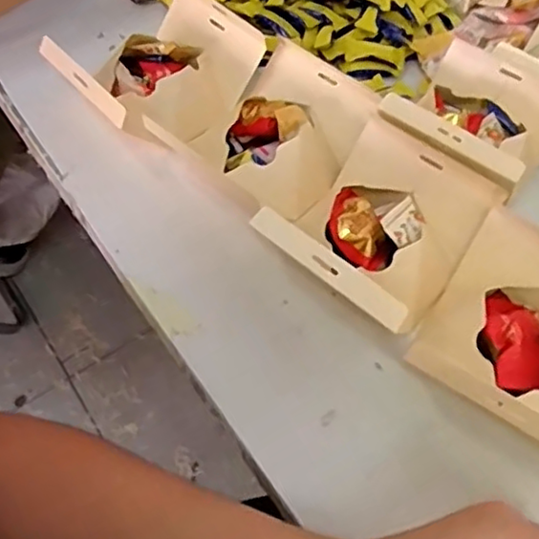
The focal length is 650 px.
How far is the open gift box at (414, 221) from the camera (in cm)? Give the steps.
Edges: (263, 207), (421, 320)
Actual size ≈ 15.1 cm
Size in the image = sqrt((421 - 263)^2 + (320 - 207)^2) = 194 px
Distance from the camera = focal length * actual size / size in the image = 650 * 15.1 / 194 = 50.6 cm
